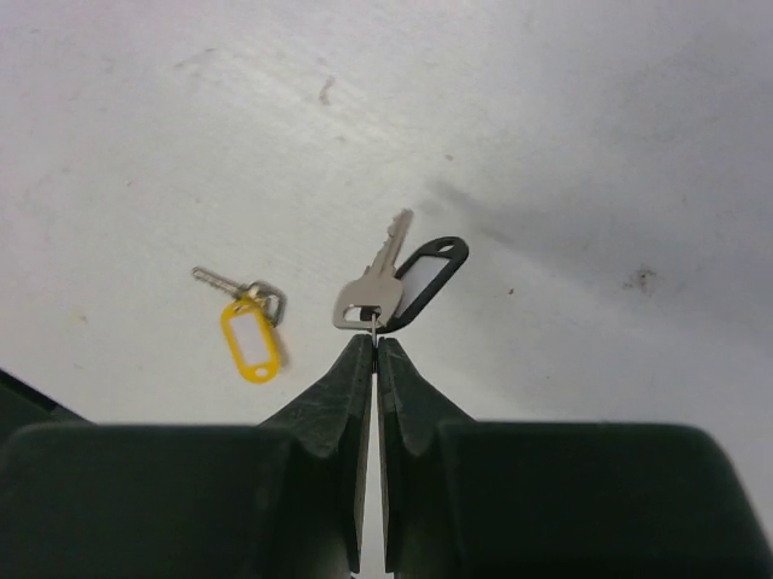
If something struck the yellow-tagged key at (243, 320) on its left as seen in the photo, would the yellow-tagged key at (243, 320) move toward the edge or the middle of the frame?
The middle.
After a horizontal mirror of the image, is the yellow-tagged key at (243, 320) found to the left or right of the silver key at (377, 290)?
Right.
